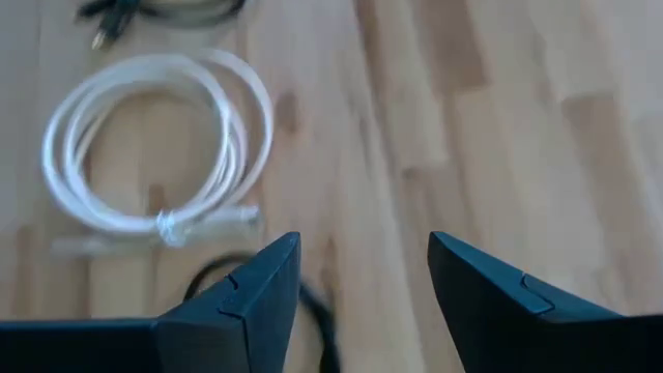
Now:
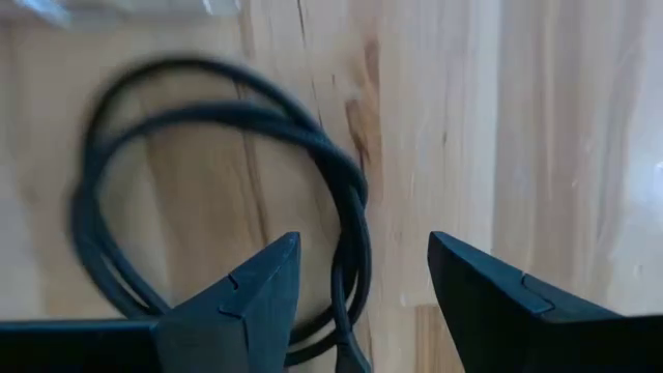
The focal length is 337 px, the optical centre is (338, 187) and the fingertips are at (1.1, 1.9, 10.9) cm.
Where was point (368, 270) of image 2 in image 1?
[337, 363]
